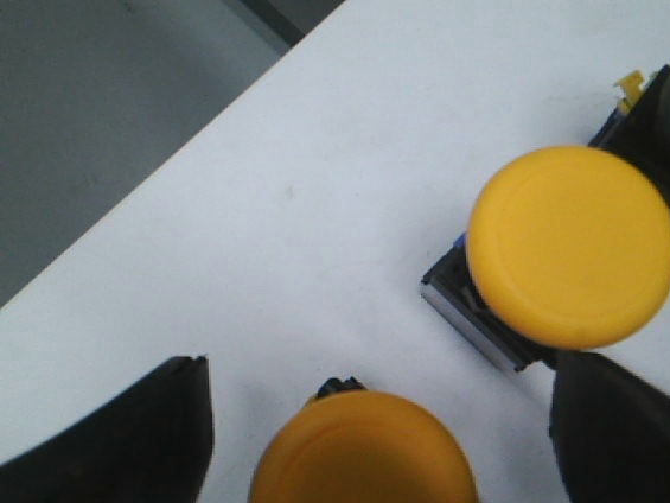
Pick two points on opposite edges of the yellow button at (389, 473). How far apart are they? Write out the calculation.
Physical span ~ 3.6 cm
Endpoints: (254, 473), (471, 473)
Span in the image = 471 - 254 = 217 px
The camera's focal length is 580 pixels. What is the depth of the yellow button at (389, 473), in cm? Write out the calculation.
Distance = focal length * physical span / span in the image = 580 * 3.6 / 217 = 9.6 cm
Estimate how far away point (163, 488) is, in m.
0.093
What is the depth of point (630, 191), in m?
0.108
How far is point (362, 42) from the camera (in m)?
0.198
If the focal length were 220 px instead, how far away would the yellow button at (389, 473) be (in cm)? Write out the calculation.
Distance = focal length * physical span / span in the image = 220 * 3.6 / 217 = 3.6 cm
